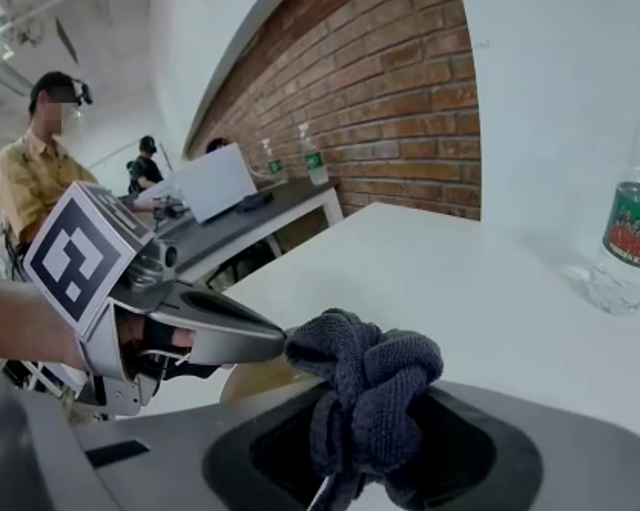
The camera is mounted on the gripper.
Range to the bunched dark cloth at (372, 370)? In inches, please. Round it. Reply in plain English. The range from the camera to the bunched dark cloth at (372, 370) is 3in.
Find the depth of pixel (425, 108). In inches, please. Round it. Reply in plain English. Pixel (425, 108) lies at roughly 18in from the camera.
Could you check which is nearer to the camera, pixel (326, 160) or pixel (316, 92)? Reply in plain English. Looking at pixel (326, 160) and pixel (316, 92), the camera sits closer to pixel (316, 92).
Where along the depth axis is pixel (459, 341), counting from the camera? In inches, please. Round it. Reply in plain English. Pixel (459, 341) sits 7in from the camera.
